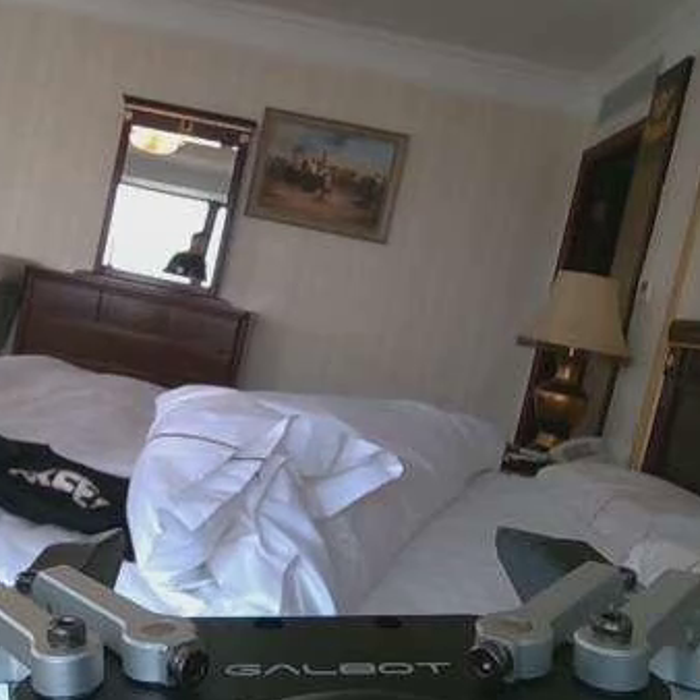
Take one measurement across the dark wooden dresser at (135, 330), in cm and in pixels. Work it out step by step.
Actual size: about 109.7 cm
Edges: (22, 308), (243, 352)
Size in pixels = sqrt((243 - 22)^2 + (352 - 308)^2) = 225 px
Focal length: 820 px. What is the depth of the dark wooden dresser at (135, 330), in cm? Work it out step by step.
Depth = focal length * actual size / size in pixels = 820 * 109.7 / 225 = 399.8 cm
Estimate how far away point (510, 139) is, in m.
4.26
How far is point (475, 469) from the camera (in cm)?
222.4
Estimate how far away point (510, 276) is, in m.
4.31
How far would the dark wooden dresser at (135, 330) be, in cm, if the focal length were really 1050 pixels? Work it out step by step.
Depth = focal length * actual size / size in pixels = 1050 * 109.7 / 225 = 511.9 cm
